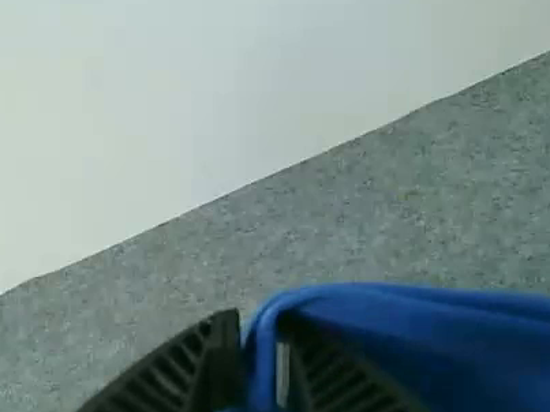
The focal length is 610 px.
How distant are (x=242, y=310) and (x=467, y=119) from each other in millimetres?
286

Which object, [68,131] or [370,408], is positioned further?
[68,131]

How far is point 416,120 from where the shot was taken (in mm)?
609

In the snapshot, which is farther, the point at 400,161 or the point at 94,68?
the point at 400,161

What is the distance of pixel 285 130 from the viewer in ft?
1.898

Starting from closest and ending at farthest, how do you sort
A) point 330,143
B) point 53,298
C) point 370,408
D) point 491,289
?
point 370,408 < point 491,289 < point 53,298 < point 330,143

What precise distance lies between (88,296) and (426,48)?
384 mm

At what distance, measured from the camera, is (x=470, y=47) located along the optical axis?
0.596 metres

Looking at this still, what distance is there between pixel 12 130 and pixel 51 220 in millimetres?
94

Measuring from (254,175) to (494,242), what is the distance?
0.754 ft

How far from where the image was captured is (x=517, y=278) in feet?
1.515

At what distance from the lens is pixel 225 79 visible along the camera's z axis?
1.727ft

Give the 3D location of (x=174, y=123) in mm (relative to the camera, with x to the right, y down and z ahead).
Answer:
(-87, -71, 534)

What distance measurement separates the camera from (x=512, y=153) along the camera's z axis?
551mm

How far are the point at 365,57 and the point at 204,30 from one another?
154 mm

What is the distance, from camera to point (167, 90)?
0.514 m

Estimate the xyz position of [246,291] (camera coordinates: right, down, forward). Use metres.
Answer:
(-0.024, 0.071, 0.511)

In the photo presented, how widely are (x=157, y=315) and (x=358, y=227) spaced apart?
0.187m

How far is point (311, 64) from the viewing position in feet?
1.794

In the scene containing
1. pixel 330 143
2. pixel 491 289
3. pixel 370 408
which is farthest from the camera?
pixel 330 143

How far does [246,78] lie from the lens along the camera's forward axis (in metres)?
0.532

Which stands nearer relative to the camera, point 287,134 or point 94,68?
point 94,68

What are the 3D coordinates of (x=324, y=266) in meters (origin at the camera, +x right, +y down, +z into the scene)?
(0.041, 0.051, 0.510)
